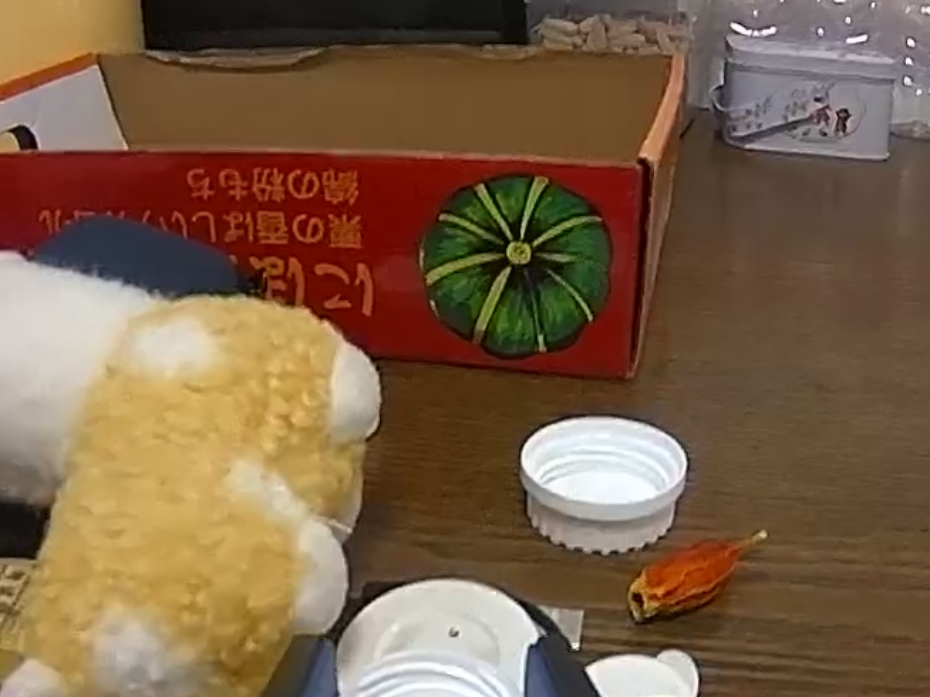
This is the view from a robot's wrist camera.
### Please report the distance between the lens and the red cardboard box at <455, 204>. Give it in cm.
I'd estimate 31.5cm.

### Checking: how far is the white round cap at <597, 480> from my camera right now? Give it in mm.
Its depth is about 249mm.

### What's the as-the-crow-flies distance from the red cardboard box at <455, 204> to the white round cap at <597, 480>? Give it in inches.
4.2in

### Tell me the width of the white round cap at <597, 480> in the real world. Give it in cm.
My estimate is 3.8cm.

